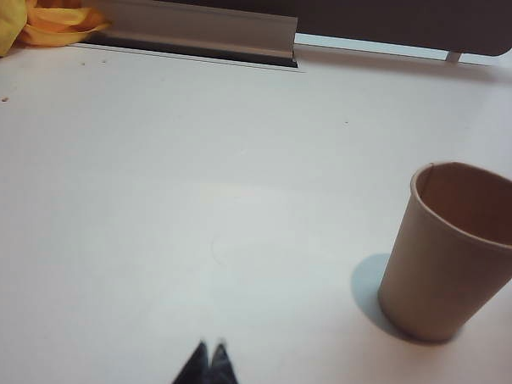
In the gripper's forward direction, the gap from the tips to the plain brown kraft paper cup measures 3.7 inches.
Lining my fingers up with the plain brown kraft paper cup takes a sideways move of 4.3 inches to the right.
